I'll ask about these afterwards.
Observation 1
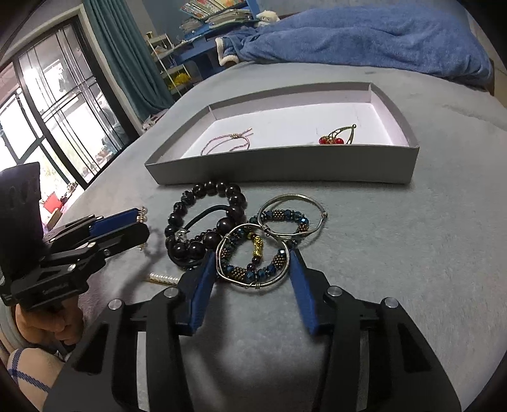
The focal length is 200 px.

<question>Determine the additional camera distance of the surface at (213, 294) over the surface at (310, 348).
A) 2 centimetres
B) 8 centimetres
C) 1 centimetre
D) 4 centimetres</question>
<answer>D) 4 centimetres</answer>
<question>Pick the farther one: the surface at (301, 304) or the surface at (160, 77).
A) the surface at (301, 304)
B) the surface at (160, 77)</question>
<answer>B) the surface at (160, 77)</answer>
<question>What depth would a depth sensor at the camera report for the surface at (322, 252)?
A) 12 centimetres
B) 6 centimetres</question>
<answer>A) 12 centimetres</answer>
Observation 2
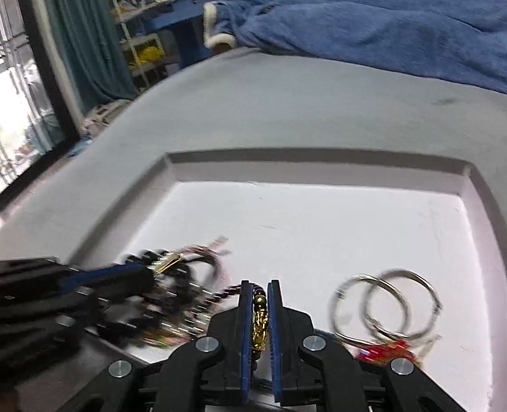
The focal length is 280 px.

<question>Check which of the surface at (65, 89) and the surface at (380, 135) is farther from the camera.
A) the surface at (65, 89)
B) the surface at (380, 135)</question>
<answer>A) the surface at (65, 89)</answer>
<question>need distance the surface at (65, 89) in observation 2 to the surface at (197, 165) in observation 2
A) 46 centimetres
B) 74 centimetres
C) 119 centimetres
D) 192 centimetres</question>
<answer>D) 192 centimetres</answer>
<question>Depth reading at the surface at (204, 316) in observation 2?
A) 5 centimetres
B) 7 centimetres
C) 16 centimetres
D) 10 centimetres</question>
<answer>C) 16 centimetres</answer>
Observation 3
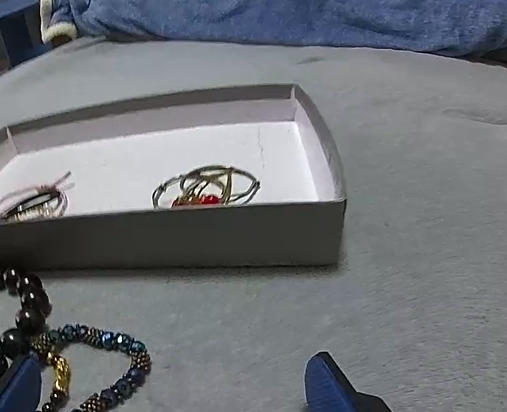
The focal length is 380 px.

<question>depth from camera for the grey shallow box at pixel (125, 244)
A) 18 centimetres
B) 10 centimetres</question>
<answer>A) 18 centimetres</answer>
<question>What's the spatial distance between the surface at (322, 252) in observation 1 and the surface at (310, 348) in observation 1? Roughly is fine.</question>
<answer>6 centimetres</answer>
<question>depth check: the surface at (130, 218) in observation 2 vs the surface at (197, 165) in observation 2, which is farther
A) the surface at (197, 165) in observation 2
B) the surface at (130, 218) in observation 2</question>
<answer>A) the surface at (197, 165) in observation 2</answer>
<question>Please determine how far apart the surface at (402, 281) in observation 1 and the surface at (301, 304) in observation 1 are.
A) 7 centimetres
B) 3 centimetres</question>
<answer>A) 7 centimetres</answer>
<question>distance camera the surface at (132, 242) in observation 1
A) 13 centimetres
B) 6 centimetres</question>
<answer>A) 13 centimetres</answer>
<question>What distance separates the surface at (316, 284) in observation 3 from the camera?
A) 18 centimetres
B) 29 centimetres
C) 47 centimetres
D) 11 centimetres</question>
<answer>A) 18 centimetres</answer>
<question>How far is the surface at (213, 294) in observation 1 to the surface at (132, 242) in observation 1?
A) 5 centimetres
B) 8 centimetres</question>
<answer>B) 8 centimetres</answer>
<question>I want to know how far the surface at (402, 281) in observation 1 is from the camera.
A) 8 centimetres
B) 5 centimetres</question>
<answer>A) 8 centimetres</answer>
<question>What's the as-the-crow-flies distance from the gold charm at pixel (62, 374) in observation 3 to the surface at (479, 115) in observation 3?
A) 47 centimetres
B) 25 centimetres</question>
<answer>A) 47 centimetres</answer>
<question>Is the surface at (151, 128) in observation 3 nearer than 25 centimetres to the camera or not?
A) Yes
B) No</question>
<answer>B) No</answer>
